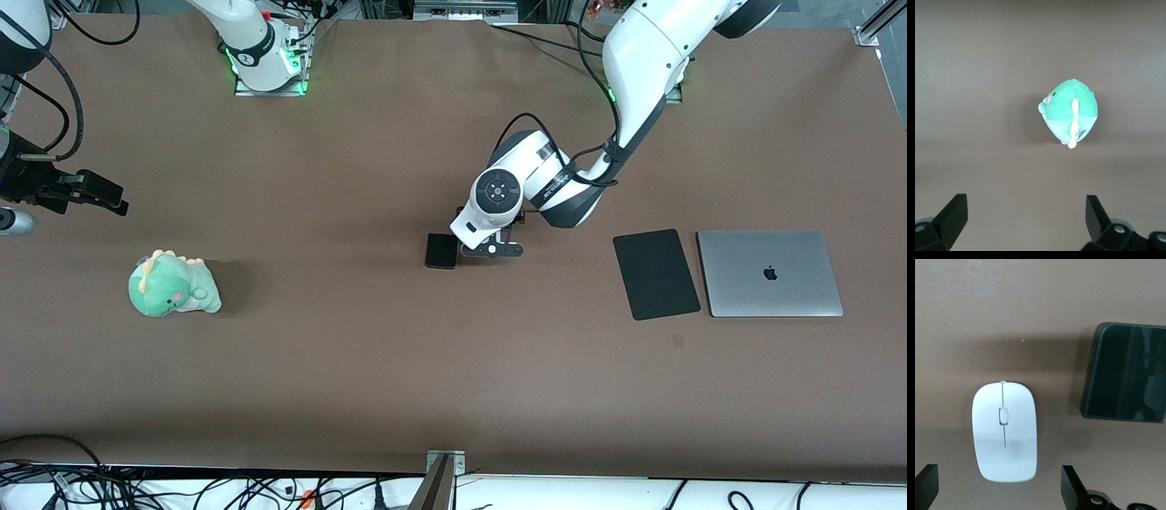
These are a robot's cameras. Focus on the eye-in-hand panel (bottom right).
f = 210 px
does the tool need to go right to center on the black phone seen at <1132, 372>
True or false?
True.
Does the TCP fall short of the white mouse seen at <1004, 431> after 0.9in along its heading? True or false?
True.
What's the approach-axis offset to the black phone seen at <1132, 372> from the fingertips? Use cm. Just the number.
1.5
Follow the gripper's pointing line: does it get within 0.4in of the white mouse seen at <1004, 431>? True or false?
False.
